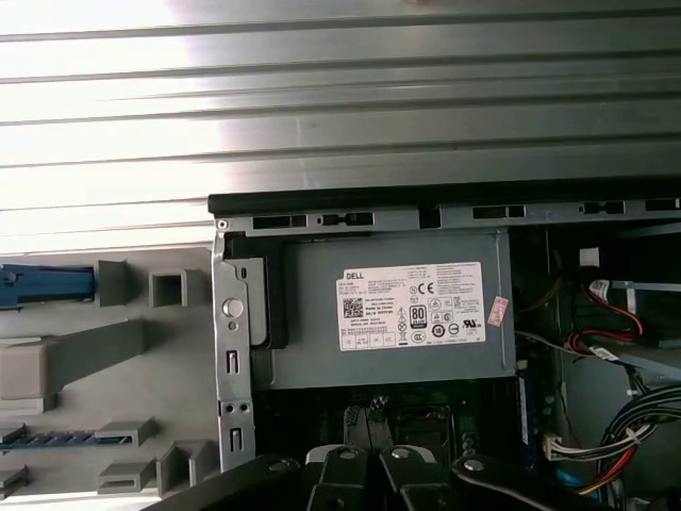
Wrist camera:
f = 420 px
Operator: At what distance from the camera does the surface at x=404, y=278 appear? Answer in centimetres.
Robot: 22.0 centimetres.
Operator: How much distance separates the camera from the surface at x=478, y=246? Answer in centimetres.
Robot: 22.1 centimetres.
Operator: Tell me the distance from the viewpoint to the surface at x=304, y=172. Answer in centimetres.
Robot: 37.9 centimetres.
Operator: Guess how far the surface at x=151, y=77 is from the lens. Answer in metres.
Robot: 0.378 metres.
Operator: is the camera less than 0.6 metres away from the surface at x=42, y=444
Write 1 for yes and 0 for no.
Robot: 1
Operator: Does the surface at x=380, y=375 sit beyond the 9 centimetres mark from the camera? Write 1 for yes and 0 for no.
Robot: 1
